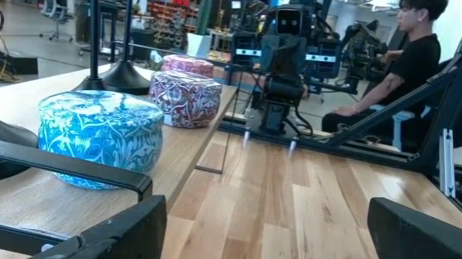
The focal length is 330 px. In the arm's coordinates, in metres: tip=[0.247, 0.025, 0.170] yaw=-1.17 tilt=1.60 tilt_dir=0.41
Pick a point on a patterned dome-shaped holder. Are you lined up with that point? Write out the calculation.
Patterned dome-shaped holder: pixel (100, 127)
Going straight down, the gripper lands: below the picture
Error right in the picture ≈ -0.082 m
Error up in the picture ≈ 0.061 m
Picture right, in the arm's axes = (cos(yaw), sin(yaw)) = (cos(-1.17), sin(-1.17)) = (0.390, -0.921)
Picture up, in the arm's axes = (-sin(yaw), cos(yaw)) = (0.921, 0.390)
Move = error right × picture right + error up × picture up = -0.082 × (0.390, -0.921) + 0.061 × (0.921, 0.390) = (0.024, 0.099) m
Goal = tip + move = (0.247, 0.025) + (0.024, 0.099) = (0.271, 0.124) m
Length of the move = √(0.024² + 0.099²) = 0.102 m
Lined up (within 0.02 m)? 0.102 ≥ 0.02, so no
